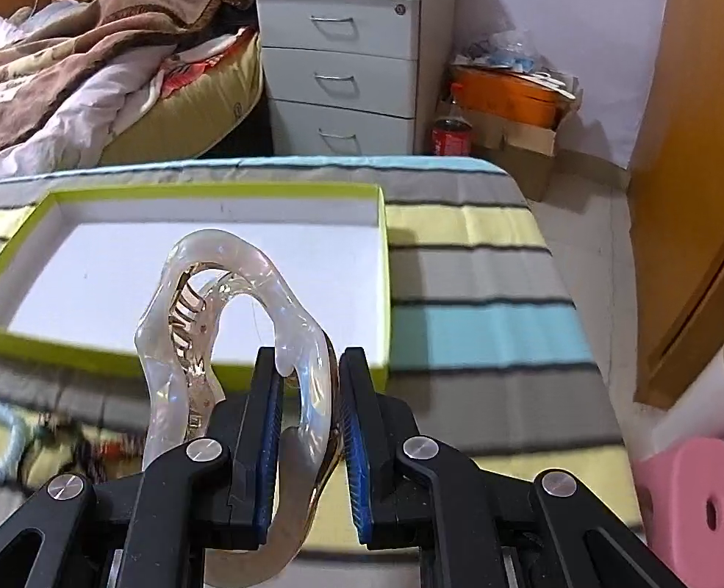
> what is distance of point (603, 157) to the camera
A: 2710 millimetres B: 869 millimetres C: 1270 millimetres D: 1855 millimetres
C
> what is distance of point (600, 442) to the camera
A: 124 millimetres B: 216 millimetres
B
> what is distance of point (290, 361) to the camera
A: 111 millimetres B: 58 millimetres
A
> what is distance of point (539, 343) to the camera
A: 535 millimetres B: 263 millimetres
B
